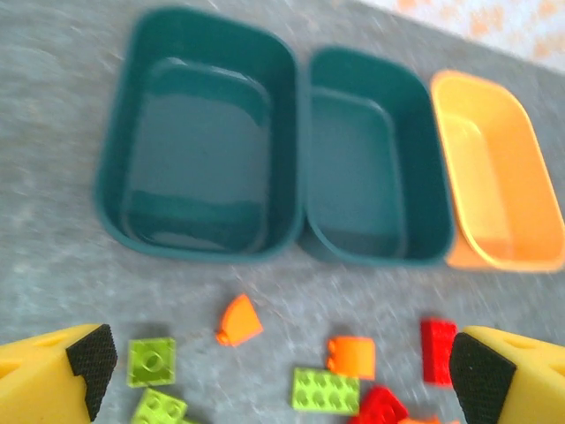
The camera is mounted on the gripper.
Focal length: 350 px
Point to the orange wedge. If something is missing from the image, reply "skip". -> (238, 321)
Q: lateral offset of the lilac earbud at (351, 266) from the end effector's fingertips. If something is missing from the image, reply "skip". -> skip
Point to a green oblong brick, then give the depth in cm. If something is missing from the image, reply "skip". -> (325, 391), 30.8 cm
